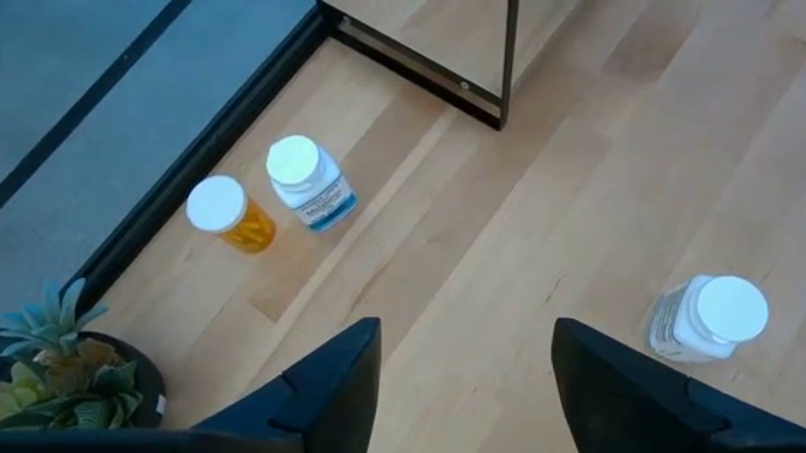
Query: After a 180-degree roll of the camera about its lens axis, is the white bottle at (x=711, y=316) pictured to the left or right of the white cap at (x=214, y=209)? Return JSON.
Result: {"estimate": "left"}
Query: If the photo were rotated 180 degrees, which side of the white bottle at (x=711, y=316) would the potted plant at (x=70, y=378) be on, right or left? Return JSON.
Result: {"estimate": "right"}
Query: To slide the potted plant at (x=70, y=378) away from the centre of the photo, which side of it should I push, left or right? Return JSON.
Result: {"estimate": "right"}
